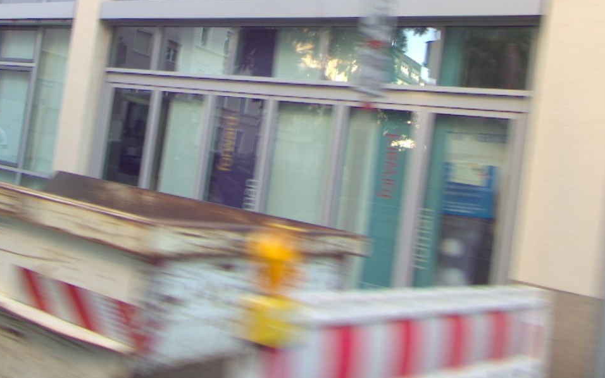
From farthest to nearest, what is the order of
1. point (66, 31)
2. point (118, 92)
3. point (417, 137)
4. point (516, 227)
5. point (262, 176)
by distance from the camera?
point (66, 31), point (118, 92), point (262, 176), point (417, 137), point (516, 227)

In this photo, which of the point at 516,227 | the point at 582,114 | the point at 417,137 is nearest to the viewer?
the point at 582,114

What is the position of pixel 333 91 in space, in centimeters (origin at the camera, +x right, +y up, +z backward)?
(33, 104, -691)

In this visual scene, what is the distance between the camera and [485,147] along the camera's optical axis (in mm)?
6403

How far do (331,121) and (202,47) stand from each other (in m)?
2.14

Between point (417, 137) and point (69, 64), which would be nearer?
point (417, 137)

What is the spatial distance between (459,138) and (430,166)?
394 mm

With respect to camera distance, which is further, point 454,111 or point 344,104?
point 344,104

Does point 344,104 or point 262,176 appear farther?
point 262,176

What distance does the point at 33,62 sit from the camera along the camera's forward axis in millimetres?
9261

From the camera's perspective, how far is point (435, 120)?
6532 millimetres

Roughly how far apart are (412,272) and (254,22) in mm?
3218

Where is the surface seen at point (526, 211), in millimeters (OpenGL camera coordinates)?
(1953, -173, -5764)

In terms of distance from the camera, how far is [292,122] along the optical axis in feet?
24.0

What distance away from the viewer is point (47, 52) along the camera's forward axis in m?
9.36

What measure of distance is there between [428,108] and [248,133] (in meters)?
2.29

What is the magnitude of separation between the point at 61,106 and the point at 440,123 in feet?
19.0

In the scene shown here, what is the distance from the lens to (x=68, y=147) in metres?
8.58

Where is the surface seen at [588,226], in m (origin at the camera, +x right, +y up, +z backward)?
(2.37, -0.29, -5.54)

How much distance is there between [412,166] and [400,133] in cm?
41

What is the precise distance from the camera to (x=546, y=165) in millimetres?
5704

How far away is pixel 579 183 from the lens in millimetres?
5583

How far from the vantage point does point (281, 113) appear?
7424 millimetres
